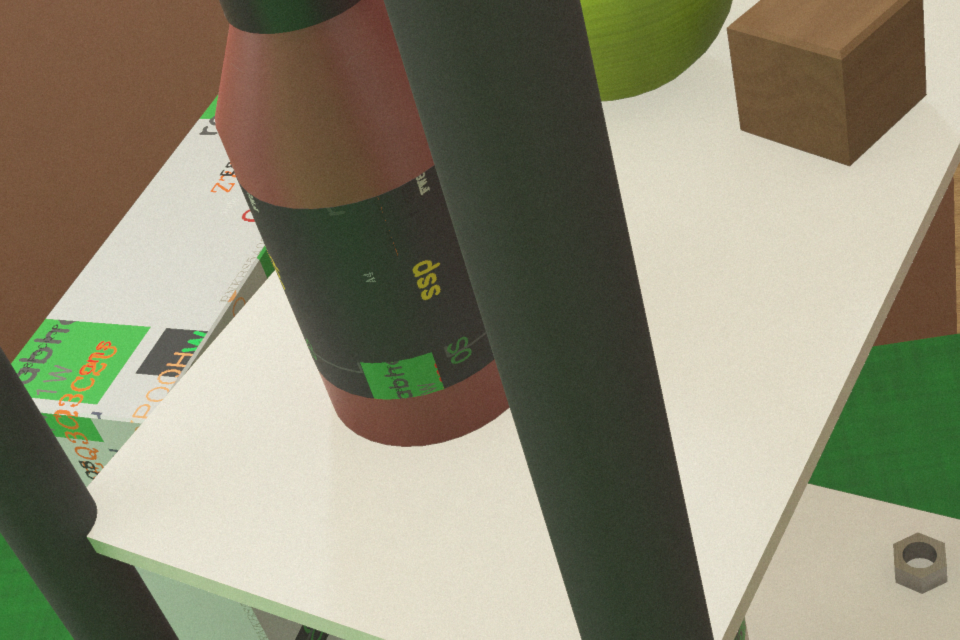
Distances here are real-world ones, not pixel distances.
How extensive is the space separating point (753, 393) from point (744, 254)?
0.045 meters

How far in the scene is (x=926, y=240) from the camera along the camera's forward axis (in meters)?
1.074

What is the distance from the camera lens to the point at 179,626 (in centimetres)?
49.4

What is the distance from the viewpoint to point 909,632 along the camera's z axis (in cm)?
54.8

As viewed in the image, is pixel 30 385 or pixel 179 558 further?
pixel 30 385

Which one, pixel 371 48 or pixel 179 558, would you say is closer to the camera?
pixel 371 48

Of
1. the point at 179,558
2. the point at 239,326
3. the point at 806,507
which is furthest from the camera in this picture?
the point at 806,507

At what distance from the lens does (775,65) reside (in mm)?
349

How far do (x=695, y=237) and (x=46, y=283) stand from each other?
33.93 inches

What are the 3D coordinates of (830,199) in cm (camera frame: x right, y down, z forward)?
(8.3, -2.9, 34.7)

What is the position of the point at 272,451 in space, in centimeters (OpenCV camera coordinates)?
(-4.6, 2.9, 32.7)

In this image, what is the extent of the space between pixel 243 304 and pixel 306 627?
12.2 cm

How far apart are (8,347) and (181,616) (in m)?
0.735

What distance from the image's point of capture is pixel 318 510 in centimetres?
31.0

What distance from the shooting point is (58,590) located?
1.064ft

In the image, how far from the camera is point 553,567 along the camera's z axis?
0.931 feet

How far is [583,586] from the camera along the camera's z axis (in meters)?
0.210

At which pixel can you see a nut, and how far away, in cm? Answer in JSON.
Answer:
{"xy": [924, 551], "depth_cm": 56.7}
